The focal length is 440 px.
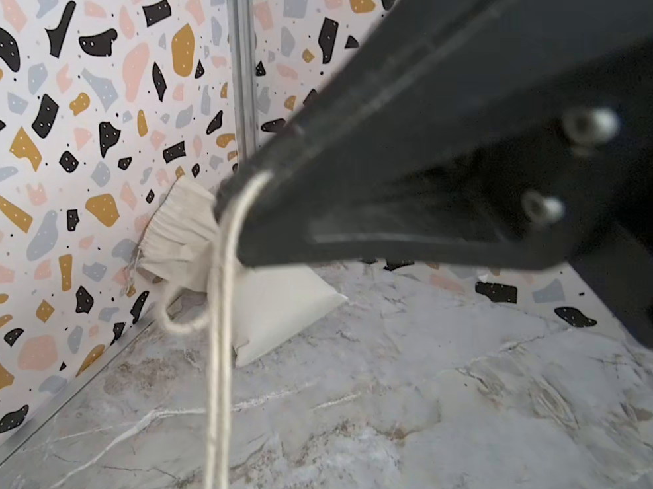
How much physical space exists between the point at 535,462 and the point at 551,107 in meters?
0.554

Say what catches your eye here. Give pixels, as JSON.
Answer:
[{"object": "string", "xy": [217, 377]}]

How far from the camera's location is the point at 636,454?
572mm

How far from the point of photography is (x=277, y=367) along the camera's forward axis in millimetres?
607

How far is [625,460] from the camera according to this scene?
0.564 meters

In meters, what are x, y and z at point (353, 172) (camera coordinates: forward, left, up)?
(0.087, -0.004, 0.012)

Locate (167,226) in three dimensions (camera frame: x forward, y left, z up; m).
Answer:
(0.657, 0.246, 0.026)

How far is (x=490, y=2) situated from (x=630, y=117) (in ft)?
0.089

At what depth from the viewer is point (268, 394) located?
1.865ft

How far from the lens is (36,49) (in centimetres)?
43.2

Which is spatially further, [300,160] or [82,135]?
[82,135]

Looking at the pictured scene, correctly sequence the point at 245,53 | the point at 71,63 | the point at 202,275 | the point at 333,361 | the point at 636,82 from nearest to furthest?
the point at 636,82 → the point at 71,63 → the point at 333,361 → the point at 202,275 → the point at 245,53

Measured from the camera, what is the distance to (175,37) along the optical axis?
0.628 meters

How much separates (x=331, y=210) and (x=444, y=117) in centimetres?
2.4

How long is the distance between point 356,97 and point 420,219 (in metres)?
0.036

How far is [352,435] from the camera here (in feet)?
1.770

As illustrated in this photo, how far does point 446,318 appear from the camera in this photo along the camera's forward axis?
0.715 metres

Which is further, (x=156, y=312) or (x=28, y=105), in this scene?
(x=156, y=312)
